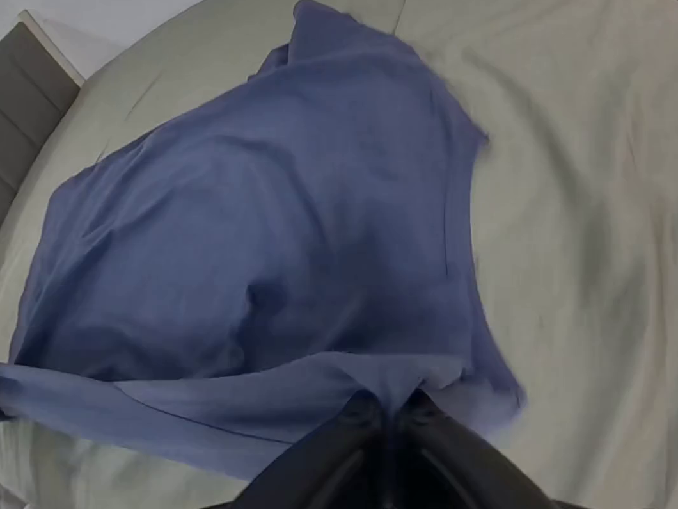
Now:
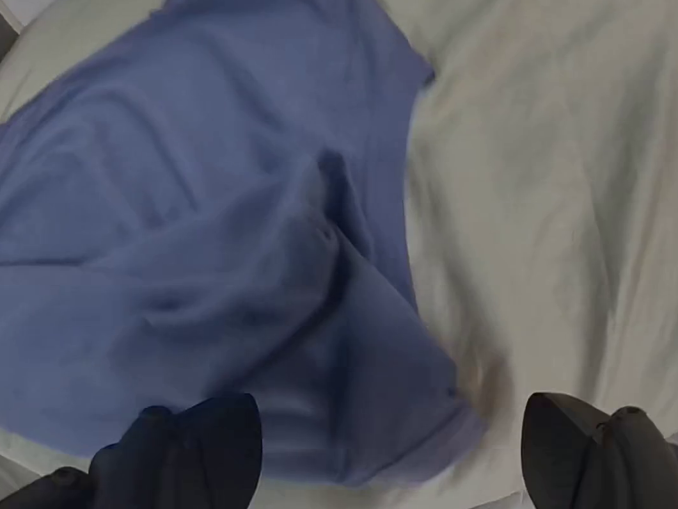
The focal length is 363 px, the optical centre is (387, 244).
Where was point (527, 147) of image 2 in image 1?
[622, 372]
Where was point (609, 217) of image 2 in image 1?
[676, 432]
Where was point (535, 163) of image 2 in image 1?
[627, 388]
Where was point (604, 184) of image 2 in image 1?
out of view
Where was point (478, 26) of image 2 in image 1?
[585, 218]
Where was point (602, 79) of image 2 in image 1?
out of view
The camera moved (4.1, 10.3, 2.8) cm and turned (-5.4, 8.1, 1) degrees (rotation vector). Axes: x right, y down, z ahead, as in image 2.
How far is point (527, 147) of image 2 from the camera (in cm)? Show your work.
Match in image 1: (622, 372)
Lens distortion: too large to triangulate
Estimated depth ≈ 16.8 cm
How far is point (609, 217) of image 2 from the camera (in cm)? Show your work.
Match in image 1: (676, 432)
Lens distortion: too large to triangulate
Estimated depth ≈ 15.0 cm
